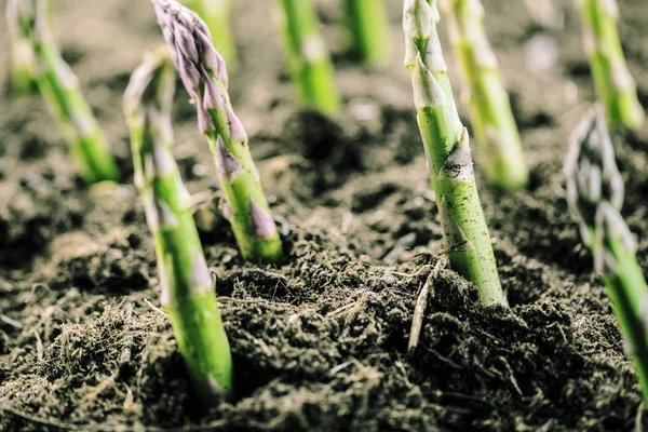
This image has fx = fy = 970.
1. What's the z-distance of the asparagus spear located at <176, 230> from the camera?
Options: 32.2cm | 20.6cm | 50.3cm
32.2cm
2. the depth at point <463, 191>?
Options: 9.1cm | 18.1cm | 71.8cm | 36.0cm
36.0cm
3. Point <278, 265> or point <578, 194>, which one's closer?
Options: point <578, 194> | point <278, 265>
point <578, 194>
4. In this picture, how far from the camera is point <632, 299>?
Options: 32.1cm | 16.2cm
32.1cm
